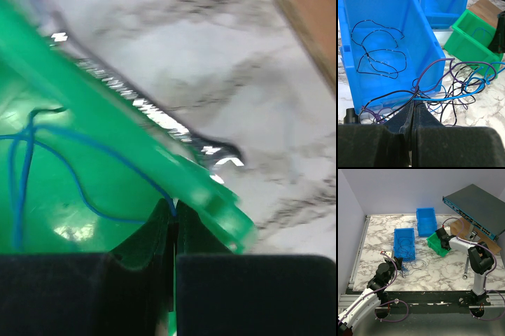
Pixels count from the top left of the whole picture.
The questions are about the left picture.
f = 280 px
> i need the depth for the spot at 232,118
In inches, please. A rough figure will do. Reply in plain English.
The spot at 232,118 is at a depth of 7 in.
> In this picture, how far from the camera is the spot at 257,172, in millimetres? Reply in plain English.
The spot at 257,172 appears at a camera distance of 178 mm.
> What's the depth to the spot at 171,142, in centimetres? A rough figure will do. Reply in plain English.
The z-distance from the camera to the spot at 171,142 is 17 cm.
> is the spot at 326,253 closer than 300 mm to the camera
yes
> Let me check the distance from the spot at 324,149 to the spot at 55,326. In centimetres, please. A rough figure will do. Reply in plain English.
Measured point to point, the spot at 324,149 and the spot at 55,326 are 20 cm apart.
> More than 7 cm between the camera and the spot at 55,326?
no
